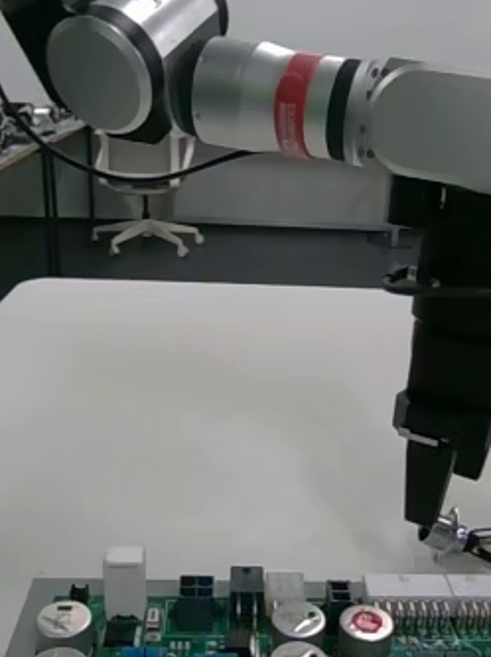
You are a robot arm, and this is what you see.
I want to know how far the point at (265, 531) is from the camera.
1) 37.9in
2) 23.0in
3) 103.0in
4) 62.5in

2

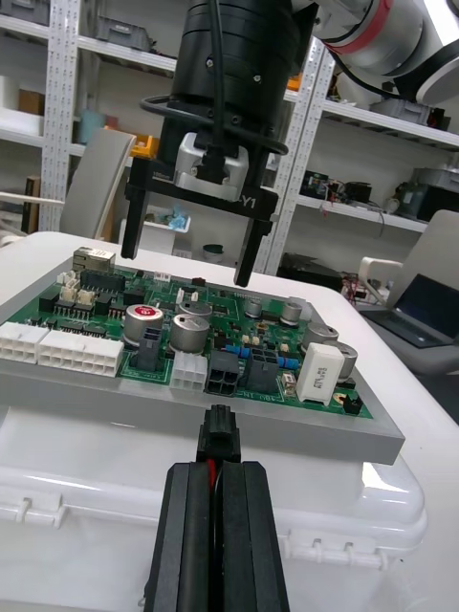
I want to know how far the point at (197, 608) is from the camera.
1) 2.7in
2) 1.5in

1

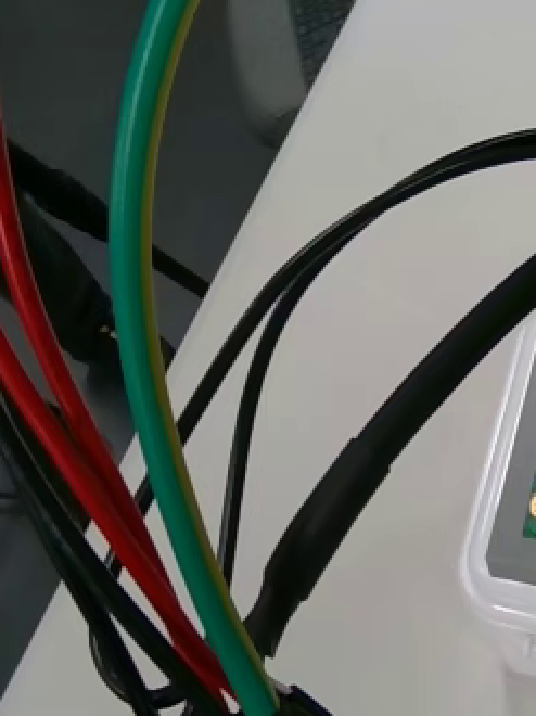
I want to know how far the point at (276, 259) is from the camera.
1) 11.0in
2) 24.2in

2

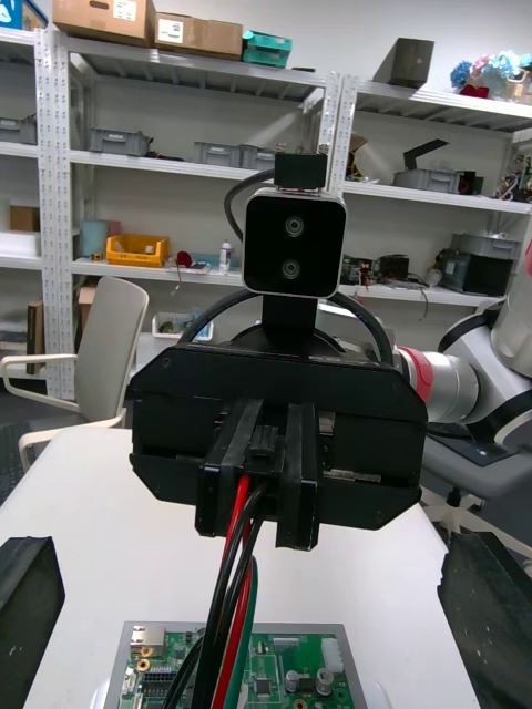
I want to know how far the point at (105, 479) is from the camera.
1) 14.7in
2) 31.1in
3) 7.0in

2

